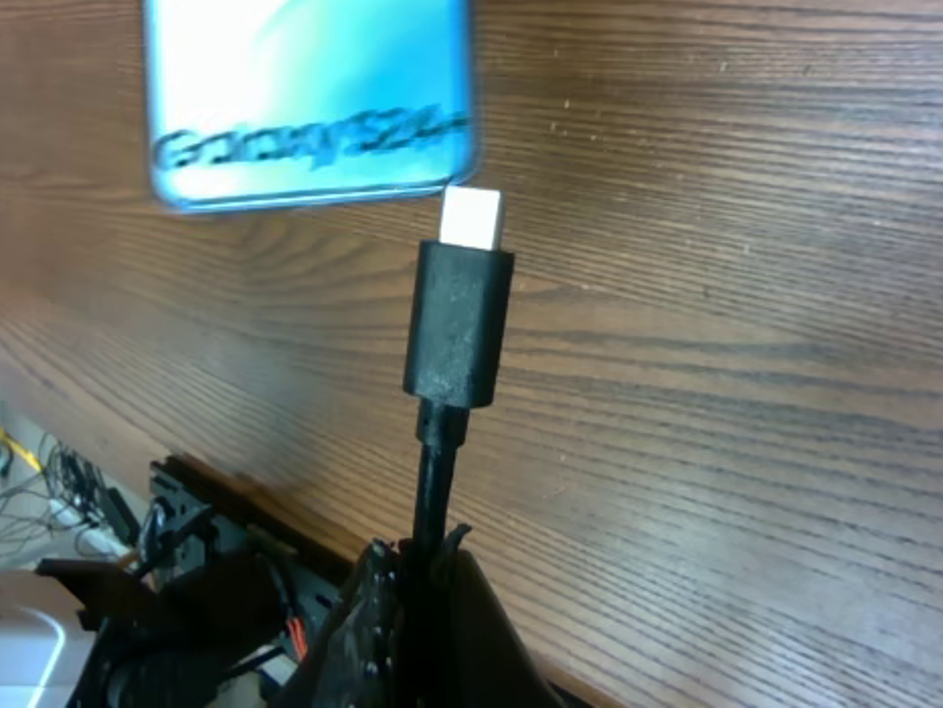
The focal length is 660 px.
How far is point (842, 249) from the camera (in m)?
0.235
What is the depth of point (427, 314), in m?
0.089
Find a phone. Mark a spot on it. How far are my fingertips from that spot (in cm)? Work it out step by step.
Where the fingertips would meet: pixel (433, 582), depth ~ 9.5 cm
Phone: pixel (312, 69), depth ~ 14.3 cm
Ahead = object depth - fingertip depth = 14.3 - 9.5 = 4.8 cm
Right of the fingertips ~ -2.7 cm
Down from the fingertips ~ -9.4 cm
Distance = sqrt(ahead**2 + right**2 + down**2) = sqrt(4.8**2 + (-2.7)**2 + (-9.4)**2) = 10.9 cm
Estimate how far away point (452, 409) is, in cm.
9.0
